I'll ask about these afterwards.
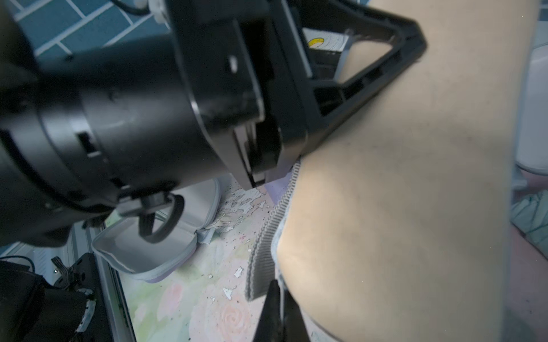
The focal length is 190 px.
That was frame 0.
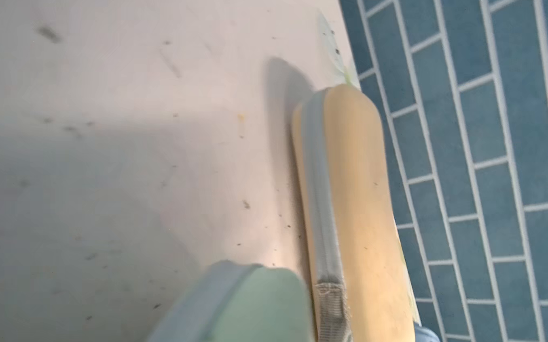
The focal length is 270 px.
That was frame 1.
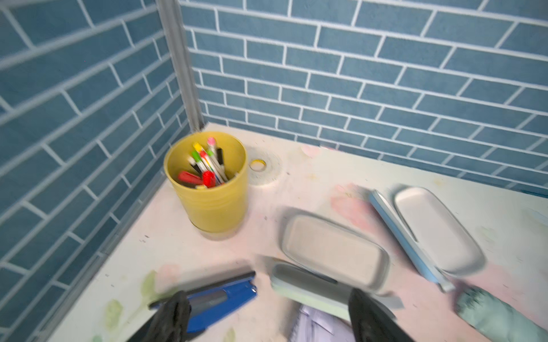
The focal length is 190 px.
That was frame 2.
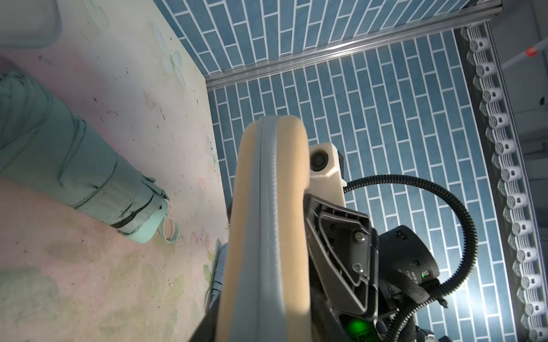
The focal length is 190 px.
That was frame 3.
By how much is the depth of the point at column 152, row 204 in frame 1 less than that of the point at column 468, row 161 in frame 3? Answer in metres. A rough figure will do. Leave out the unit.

0.51

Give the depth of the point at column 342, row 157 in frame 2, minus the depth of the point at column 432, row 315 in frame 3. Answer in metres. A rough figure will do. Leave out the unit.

-0.08

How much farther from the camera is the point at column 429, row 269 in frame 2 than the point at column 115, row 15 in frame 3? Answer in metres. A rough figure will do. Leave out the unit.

0.06

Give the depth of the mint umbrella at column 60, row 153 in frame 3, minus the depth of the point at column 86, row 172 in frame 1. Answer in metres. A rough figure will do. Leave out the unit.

0.04

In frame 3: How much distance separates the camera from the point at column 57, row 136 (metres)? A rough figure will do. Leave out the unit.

0.13

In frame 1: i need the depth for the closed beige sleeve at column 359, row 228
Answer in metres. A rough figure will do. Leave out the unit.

0.14

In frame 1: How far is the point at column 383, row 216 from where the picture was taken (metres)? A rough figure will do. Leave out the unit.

0.16

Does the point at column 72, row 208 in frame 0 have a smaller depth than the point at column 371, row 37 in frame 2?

yes

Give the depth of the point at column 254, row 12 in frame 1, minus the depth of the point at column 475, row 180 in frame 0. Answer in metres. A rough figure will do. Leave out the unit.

0.11

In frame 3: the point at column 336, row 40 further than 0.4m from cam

yes

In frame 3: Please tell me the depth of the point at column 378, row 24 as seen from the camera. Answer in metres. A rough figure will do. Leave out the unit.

0.58

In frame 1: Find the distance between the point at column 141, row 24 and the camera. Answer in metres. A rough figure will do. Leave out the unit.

0.12

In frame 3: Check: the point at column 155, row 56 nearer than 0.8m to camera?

yes

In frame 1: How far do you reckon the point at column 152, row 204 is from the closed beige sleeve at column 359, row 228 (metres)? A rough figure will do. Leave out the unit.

0.10

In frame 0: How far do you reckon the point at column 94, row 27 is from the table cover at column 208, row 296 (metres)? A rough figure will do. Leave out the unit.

0.50

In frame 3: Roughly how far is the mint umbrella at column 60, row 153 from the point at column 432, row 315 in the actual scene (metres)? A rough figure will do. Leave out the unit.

0.92

